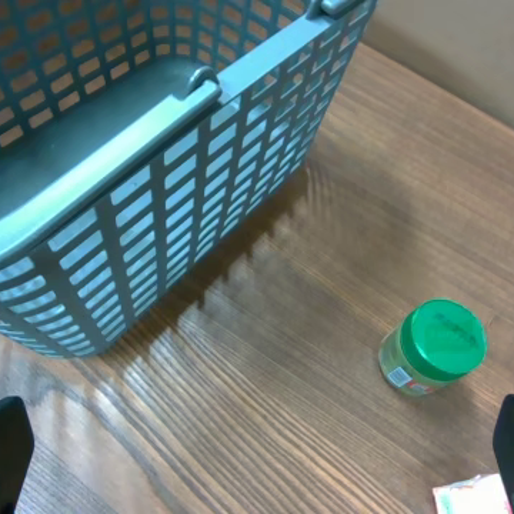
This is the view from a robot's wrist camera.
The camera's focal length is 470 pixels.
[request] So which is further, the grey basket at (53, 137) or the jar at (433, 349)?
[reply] The grey basket
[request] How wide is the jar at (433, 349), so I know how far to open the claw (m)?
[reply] 0.062 meters
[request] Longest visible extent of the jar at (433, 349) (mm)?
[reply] 98 millimeters
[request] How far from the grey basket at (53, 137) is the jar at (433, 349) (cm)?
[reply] 44.2 centimeters
